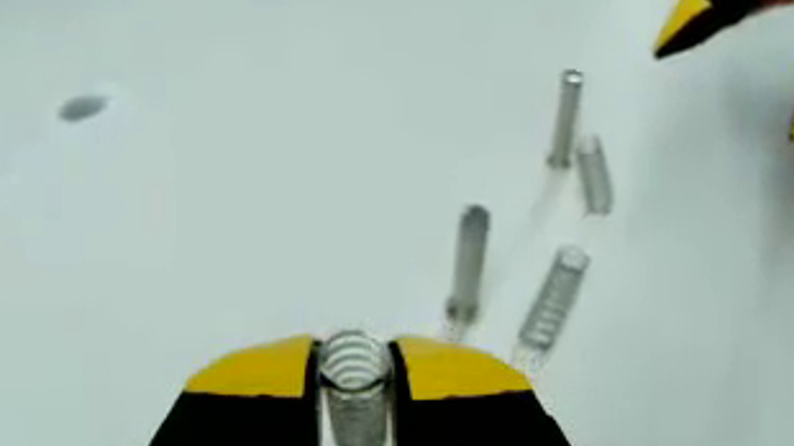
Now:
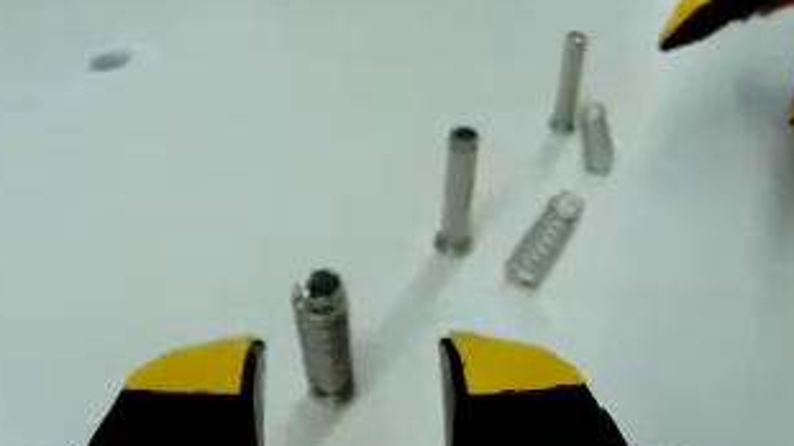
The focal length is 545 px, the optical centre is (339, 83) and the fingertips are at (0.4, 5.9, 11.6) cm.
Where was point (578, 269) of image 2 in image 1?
[588, 322]
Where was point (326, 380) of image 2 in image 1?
out of view
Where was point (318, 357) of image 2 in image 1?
[348, 438]
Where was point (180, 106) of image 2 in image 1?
[162, 162]
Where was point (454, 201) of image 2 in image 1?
[465, 272]
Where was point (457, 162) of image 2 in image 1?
[467, 241]
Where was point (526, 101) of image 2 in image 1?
[517, 132]
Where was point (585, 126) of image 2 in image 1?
[581, 161]
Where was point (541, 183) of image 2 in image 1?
[545, 232]
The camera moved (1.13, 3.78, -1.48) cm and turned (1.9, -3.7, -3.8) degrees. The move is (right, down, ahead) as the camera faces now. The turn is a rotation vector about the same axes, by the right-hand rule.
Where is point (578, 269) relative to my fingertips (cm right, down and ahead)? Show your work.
Same point in image 1: (588, 322)
Lens distortion: too large to triangulate
Depth by eye ≈ 20.7 cm
Right of the camera ≈ 10.2 cm
Down from the camera ≈ 7.9 cm
From the fingertips = (right, down, depth) - fingertips = (10.2, 7.9, 20.7) - (0.4, 5.9, 11.6) = (9.8, 2.0, 9.1) cm
Is that point where the fingertips would close? no
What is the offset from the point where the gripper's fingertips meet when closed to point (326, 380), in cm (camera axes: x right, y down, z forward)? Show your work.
Same point in image 1: out of view, so can't triangulate
Depth by eye ≈ 15.3 cm
Right of the camera ≈ -0.4 cm
Down from the camera ≈ 9.3 cm
From the fingertips = (right, down, depth) - fingertips = (-0.4, 9.3, 15.3) - (0.4, 5.9, 11.6) = (-0.8, 3.4, 3.7) cm
Is that point where the fingertips would close? no
